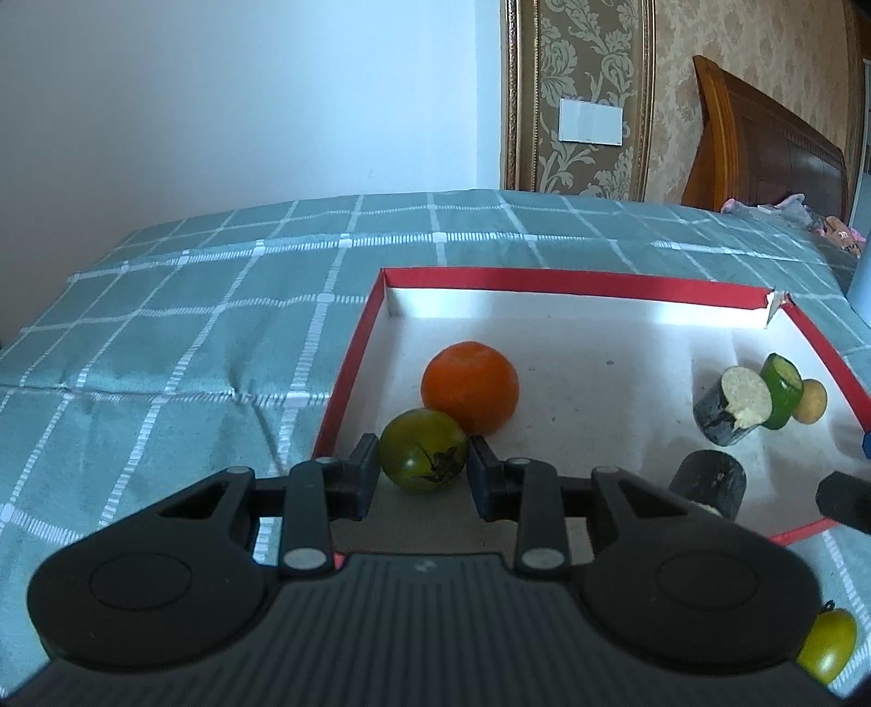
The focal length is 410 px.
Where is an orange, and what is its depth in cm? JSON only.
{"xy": [470, 392], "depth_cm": 17.1}
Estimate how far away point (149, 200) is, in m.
0.632
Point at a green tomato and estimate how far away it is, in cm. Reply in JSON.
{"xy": [423, 458], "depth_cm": 13.9}
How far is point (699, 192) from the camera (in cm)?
88.5
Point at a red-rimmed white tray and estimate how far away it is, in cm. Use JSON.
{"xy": [571, 279], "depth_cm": 25.4}
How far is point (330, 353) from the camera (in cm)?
24.5
